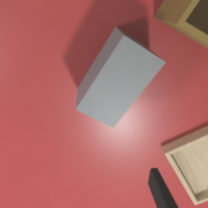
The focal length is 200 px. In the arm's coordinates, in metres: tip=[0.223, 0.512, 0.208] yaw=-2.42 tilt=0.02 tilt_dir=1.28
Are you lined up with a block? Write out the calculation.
Block: at (116, 78)
Spot straight below the gripper: (76, 79)
Error right in the image ≈ 0.043 m
Error up in the image ≈ 0.023 m
Image right, in the arm's axes = (cos(yaw), sin(yaw)) = (cos(-2.42), sin(-2.42)) = (-0.751, -0.661)
Image up, in the arm's axes = (-sin(yaw), cos(yaw)) = (0.661, -0.751)
Move = error right × image right + error up × image up = 0.043 × (-0.751, -0.661) + 0.023 × (0.661, -0.751) = (-0.017, -0.046) m
New position = tip + move = (0.223, 0.512) + (-0.017, -0.046) = (0.206, 0.466) m
Distance to move = √((-0.017)² + (-0.046)²) = 0.049 m
Lined up (within 0.02 m)? 0.049 ≥ 0.02, so no
